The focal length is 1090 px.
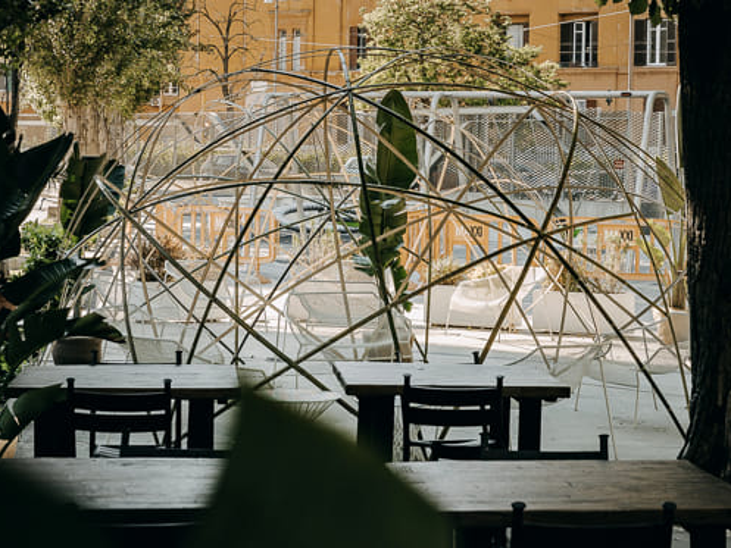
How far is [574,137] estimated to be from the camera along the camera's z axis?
5900mm

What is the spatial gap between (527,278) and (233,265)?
403cm

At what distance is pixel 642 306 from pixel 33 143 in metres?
19.8

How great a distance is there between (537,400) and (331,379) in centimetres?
264

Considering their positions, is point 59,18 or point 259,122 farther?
point 59,18

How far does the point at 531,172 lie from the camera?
17.5m

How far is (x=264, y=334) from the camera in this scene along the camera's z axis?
10.1 meters

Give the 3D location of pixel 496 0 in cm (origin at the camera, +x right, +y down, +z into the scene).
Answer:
(378, -790, 3129)

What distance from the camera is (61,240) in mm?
8669

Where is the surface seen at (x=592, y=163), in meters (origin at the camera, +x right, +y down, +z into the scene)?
(3.61, -1.76, 17.23)

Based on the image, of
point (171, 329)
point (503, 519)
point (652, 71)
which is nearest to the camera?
point (503, 519)

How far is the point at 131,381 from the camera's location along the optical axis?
16.9 feet

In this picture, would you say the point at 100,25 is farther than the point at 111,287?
Yes

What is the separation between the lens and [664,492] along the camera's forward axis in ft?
11.3

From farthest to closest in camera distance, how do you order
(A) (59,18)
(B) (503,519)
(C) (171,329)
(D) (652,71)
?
(D) (652,71) > (A) (59,18) > (C) (171,329) > (B) (503,519)

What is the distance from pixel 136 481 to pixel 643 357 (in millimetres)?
5722

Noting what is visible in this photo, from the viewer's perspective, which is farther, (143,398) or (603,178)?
(603,178)

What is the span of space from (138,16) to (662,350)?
1008cm

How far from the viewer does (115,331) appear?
16.7 ft

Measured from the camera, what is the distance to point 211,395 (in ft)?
16.3

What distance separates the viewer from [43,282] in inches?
185

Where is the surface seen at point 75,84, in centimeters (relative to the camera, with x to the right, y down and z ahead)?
(-393, -258, 1484)

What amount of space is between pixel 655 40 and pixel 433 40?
11.0 m
